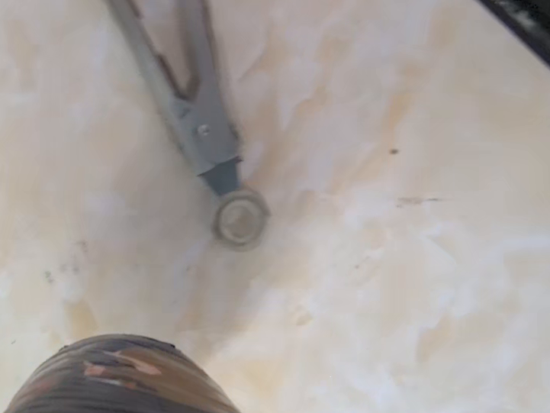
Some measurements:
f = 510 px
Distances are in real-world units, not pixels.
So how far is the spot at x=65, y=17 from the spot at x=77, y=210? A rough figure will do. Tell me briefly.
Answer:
Straight line: 9 cm.
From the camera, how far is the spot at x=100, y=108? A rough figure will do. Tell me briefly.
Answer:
Estimated at 24 cm.
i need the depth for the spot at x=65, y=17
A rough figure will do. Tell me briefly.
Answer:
The spot at x=65, y=17 sits about 24 cm away.
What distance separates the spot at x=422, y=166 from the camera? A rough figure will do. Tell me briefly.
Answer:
Somewhere near 23 cm.
